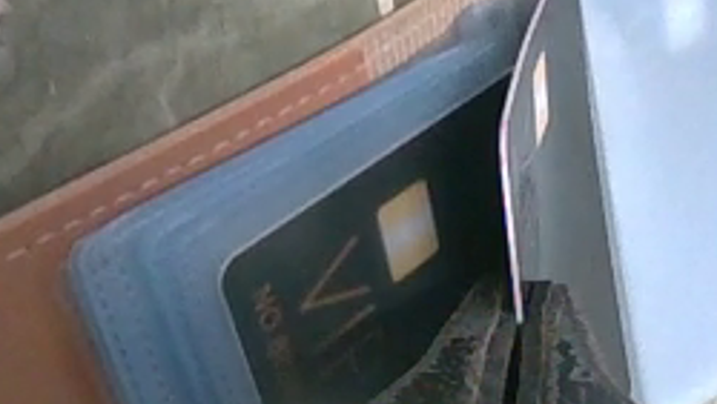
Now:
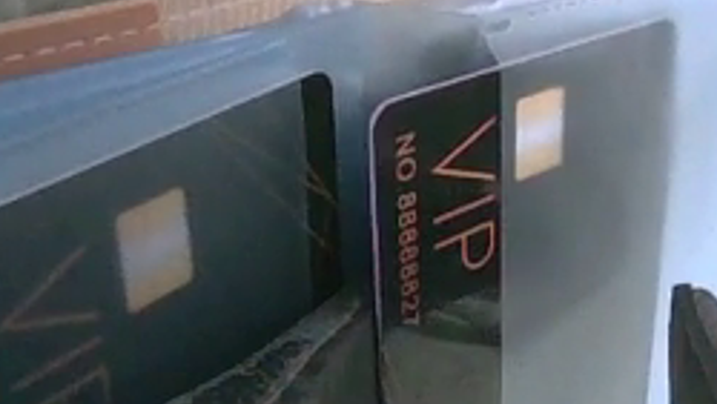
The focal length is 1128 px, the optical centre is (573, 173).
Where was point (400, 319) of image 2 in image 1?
moved
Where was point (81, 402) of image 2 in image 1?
on the gripper
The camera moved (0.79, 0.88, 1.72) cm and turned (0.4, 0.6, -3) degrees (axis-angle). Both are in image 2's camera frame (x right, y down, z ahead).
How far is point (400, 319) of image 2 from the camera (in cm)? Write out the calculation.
Match in image 1: it moved, so can't triangulate
Depth by eye ≈ 14.4 cm
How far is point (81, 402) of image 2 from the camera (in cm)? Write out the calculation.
Match in image 1: it moves with the camera, so can't triangulate
Depth by eye ≈ 9.8 cm
